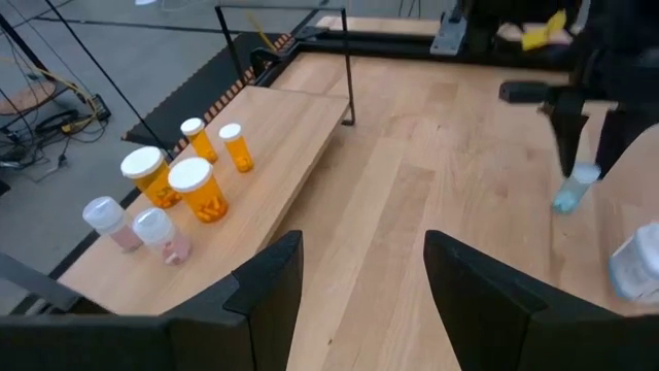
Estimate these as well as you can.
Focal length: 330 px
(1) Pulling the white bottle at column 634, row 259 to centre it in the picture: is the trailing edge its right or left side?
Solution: Right.
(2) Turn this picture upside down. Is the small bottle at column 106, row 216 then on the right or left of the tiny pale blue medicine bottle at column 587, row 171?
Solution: Right.
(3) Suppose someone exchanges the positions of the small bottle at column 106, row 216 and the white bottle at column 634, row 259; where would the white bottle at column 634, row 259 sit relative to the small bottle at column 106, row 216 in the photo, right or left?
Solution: Left.
